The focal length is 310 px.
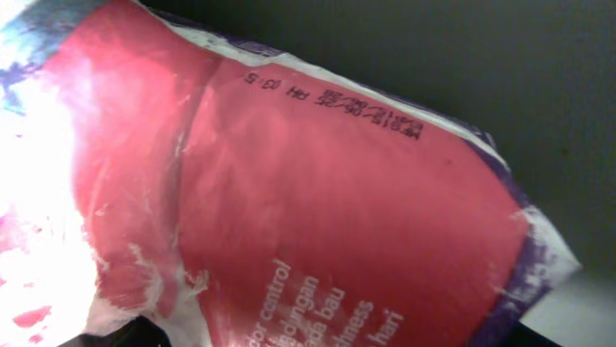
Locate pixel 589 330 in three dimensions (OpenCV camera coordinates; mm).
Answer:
(85, 48, 95)

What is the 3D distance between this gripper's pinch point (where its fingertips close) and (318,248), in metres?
0.055

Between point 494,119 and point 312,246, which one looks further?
point 494,119

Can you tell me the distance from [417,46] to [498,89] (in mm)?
22

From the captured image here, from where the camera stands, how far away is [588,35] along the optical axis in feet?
0.218

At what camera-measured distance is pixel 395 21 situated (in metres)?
0.076

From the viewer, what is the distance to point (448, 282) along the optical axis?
44 mm

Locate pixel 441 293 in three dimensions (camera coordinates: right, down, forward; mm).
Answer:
(19, 17, 44)

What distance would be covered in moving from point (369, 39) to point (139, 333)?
87 mm

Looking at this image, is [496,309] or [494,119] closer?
[496,309]

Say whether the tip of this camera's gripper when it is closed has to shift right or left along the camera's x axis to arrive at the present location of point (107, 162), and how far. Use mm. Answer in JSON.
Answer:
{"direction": "left", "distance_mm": 32}

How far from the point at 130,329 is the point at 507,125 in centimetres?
9.9

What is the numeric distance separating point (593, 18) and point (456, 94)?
2.9 cm

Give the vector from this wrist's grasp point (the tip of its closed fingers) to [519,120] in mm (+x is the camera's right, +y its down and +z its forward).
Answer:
(53, -47, -18)

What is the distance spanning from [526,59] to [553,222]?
4.5cm

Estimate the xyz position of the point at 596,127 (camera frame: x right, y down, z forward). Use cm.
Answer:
(6.8, -1.1, 7.3)

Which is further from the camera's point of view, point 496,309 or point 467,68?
point 467,68

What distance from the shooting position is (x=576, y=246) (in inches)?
3.39

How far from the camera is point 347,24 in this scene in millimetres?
79

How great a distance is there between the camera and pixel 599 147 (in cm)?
7.5

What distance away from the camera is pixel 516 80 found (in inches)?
2.90

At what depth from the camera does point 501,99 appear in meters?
0.076

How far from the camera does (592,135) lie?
0.243 ft

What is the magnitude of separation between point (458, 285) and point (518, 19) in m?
0.061
